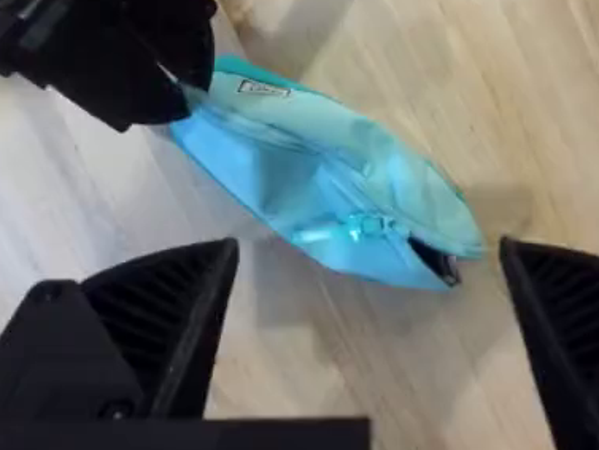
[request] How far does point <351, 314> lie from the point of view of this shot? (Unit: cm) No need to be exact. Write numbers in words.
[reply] Forty-three centimetres
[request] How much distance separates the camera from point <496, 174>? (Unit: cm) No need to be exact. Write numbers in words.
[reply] Forty-two centimetres
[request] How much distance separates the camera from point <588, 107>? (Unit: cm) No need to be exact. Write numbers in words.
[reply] Forty-one centimetres
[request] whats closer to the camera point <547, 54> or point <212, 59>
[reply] Point <212, 59>
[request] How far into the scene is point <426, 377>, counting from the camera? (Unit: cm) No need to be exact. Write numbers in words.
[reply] Forty-three centimetres
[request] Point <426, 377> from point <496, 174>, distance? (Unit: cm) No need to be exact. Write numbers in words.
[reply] Sixteen centimetres
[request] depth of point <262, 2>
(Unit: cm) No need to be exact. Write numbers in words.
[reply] Forty-two centimetres
